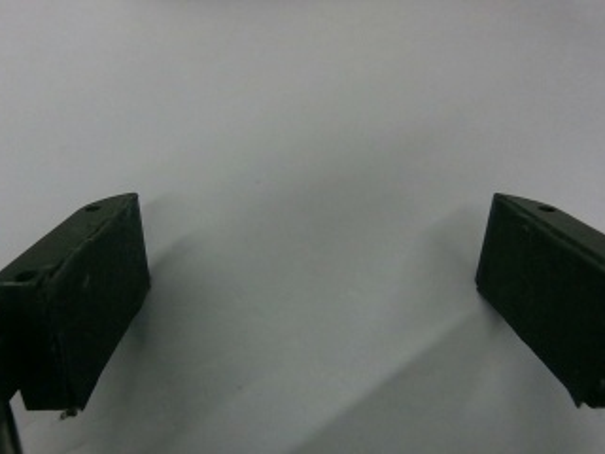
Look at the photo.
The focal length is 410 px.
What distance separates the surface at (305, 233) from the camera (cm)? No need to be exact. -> 13 centimetres.
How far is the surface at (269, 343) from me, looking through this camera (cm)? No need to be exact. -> 12 centimetres.
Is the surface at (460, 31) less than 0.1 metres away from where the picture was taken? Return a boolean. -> False
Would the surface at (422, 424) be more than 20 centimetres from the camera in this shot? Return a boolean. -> False
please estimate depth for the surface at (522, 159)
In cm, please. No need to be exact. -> 15 centimetres.
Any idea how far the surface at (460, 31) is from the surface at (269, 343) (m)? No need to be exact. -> 0.15 metres.
